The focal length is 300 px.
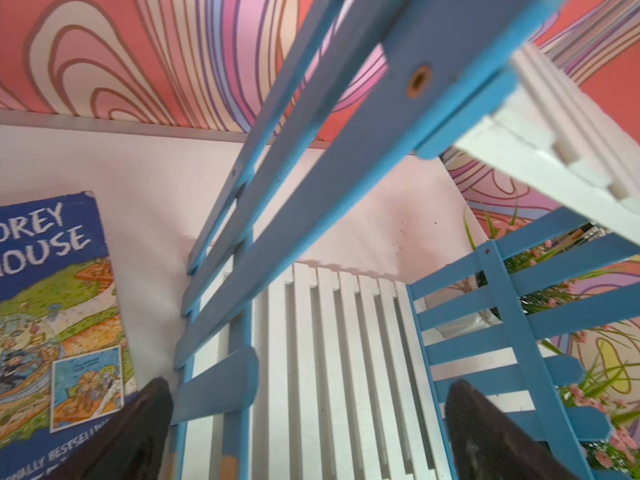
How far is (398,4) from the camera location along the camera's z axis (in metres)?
0.078

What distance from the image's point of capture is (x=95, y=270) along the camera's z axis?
21.6 centimetres

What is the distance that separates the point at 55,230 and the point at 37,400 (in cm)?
10.6

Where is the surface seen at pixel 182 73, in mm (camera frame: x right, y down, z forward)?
(-157, -178, 326)

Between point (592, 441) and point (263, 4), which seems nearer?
point (592, 441)

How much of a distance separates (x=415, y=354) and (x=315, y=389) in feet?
0.483

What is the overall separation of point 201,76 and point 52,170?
17.9 centimetres

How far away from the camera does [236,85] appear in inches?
14.63

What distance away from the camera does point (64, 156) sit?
272mm

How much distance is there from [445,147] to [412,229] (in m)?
0.485

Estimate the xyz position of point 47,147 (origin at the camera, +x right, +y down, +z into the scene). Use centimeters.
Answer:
(-25.8, -8.2, 26.7)

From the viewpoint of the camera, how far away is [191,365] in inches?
9.56

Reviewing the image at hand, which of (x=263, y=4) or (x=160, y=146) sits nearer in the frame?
(x=263, y=4)

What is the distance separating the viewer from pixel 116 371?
0.649 feet

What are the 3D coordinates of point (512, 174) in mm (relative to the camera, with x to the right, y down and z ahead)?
(47, -15, 76)

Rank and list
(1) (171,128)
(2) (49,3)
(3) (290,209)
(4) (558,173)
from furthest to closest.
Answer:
1. (1) (171,128)
2. (2) (49,3)
3. (3) (290,209)
4. (4) (558,173)

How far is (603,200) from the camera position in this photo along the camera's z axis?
0.091 metres

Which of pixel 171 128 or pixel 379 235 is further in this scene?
pixel 379 235

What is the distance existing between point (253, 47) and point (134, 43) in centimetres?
12.4

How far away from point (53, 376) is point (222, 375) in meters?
0.133

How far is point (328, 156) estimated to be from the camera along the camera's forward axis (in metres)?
0.086

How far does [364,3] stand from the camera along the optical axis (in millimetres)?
86

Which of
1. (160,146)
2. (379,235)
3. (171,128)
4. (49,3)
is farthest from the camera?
(379,235)
